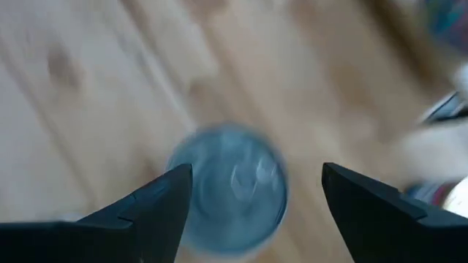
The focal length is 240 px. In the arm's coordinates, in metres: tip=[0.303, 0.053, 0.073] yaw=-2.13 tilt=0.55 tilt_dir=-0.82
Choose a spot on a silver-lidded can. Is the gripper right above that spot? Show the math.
Silver-lidded can: pixel (239, 193)
Where the gripper would land: (236, 172)
Gap right in the image ≈ 0.003 m
Gap up in the image ≈ -0.017 m
Image right, in the arm's axes = (cos(yaw), sin(yaw)) = (cos(-2.13), sin(-2.13)) = (-0.531, -0.848)
Image up, in the arm's axes = (-sin(yaw), cos(yaw)) = (0.848, -0.531)
Move = gap right × image right + gap up × image up = 0.003 × (-0.531, -0.848) + (-0.017) × (0.848, -0.531) = (-0.016, 0.006) m
Goal = tip + move = (0.303, 0.053) + (-0.016, 0.006) = (0.287, 0.059) m
Length of the move = √((-0.016)² + 0.006²) = 0.017 m
Lined up (within 0.02 m)? 0.017 < 0.02, so yes
